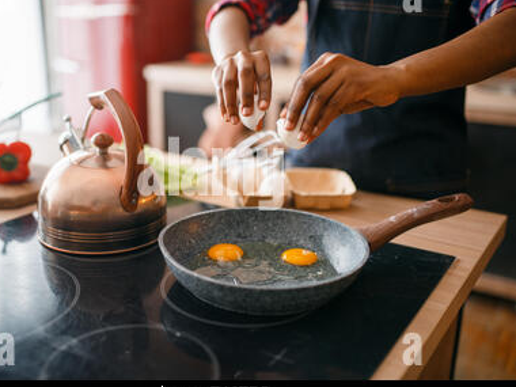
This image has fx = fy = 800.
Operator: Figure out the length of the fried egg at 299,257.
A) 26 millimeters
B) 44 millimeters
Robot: B)
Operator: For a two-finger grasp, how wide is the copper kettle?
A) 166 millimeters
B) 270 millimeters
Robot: A)
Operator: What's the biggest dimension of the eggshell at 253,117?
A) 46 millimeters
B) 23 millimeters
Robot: A)
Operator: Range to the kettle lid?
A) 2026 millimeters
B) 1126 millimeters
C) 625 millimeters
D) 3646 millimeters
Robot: B)
